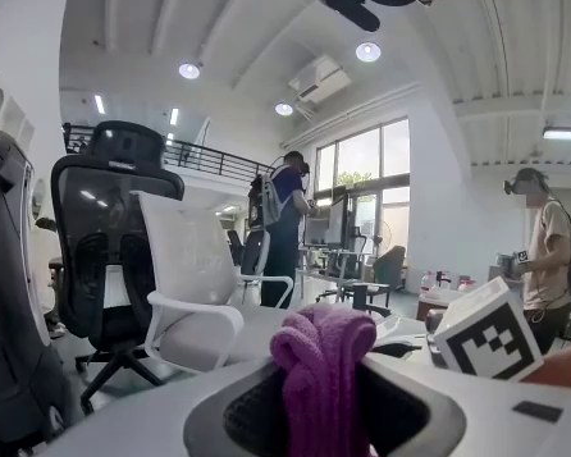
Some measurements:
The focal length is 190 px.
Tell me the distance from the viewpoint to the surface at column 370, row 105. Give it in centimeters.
418 cm
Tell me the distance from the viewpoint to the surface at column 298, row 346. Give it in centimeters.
7 cm
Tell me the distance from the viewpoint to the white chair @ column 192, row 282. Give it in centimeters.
68 cm
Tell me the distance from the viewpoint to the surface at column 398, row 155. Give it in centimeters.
421 cm
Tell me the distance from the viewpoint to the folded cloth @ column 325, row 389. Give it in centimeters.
6 cm
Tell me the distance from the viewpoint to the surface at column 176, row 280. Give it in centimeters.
59 cm
